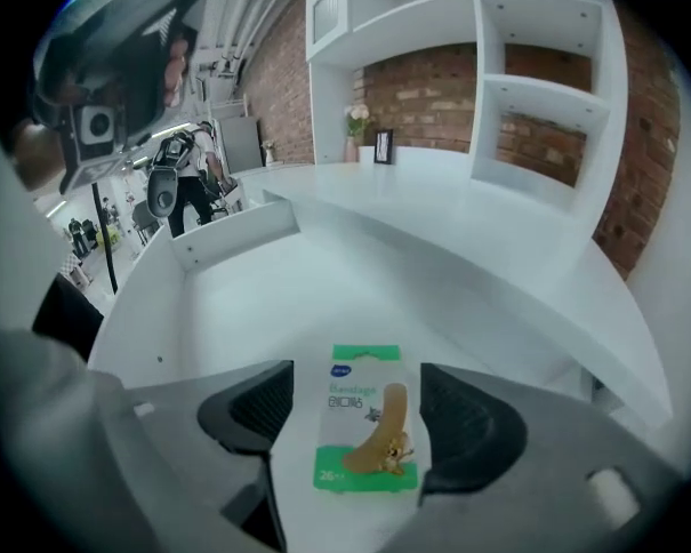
what is distance of the flat bandage packet to the camera Answer: 14.8 centimetres.
what depth is pixel (x=275, y=344) at Answer: 18.7 centimetres.
